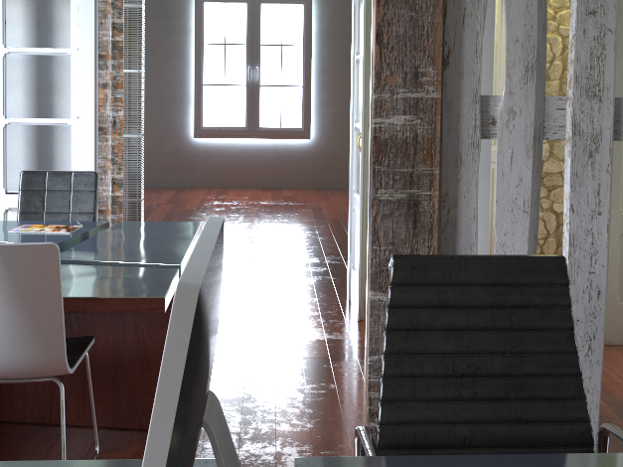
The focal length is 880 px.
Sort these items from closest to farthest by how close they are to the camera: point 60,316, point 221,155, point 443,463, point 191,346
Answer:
point 191,346
point 443,463
point 60,316
point 221,155

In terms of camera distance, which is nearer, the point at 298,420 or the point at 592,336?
the point at 592,336

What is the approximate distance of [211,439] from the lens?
1.09 metres

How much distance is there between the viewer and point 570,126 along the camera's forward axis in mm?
2348

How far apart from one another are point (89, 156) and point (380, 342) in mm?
3511

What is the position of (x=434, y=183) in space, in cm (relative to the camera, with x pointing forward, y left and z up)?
(231, -32, 13)

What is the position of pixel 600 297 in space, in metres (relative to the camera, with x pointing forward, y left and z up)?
(2.43, -0.79, -0.17)

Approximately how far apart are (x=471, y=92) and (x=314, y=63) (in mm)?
9751

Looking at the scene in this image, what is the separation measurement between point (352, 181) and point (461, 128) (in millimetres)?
3436

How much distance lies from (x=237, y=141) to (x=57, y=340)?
9.27 m

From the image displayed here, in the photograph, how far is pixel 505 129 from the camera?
7.67 ft

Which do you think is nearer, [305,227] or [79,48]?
[79,48]

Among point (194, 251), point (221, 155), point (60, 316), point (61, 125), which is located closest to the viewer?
point (194, 251)

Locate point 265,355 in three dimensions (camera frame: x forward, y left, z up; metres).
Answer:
(4.71, 0.24, -0.63)

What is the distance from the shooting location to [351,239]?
583 cm

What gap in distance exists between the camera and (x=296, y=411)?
3.92 meters

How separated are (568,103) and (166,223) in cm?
288

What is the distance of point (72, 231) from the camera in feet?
14.7

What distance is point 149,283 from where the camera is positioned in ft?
11.0

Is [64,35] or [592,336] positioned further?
[64,35]

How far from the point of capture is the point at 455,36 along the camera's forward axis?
90.0 inches

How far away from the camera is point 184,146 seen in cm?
1197

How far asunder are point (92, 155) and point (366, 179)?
1690mm
